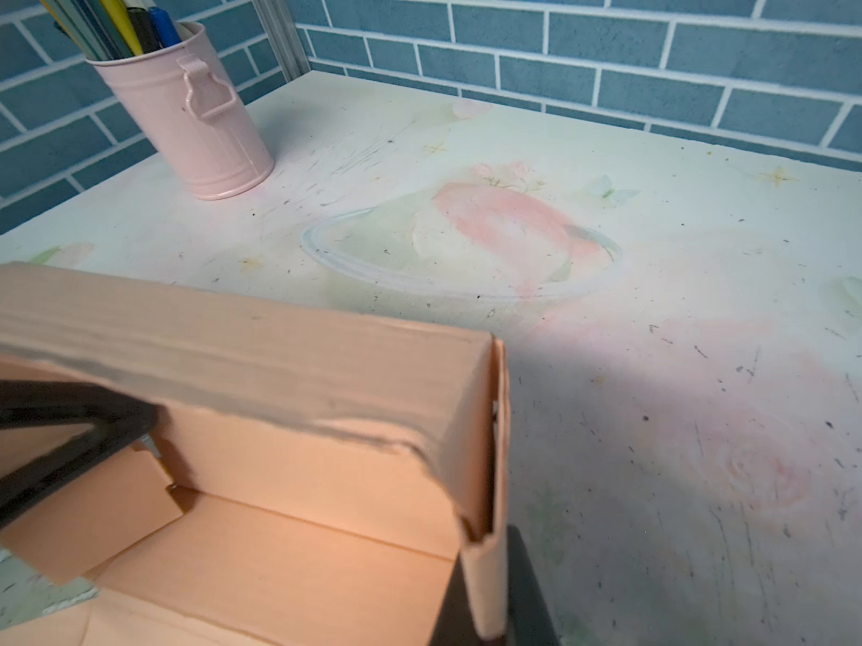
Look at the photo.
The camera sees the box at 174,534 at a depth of 0.170 m.
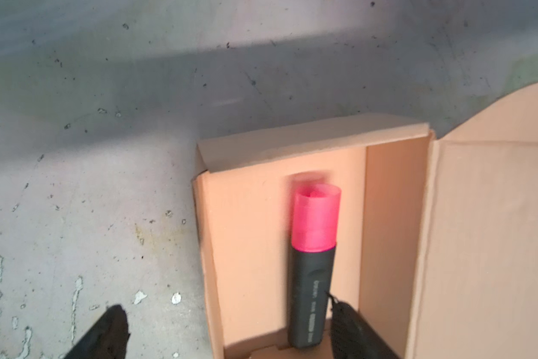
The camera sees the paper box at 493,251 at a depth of 0.135 m.
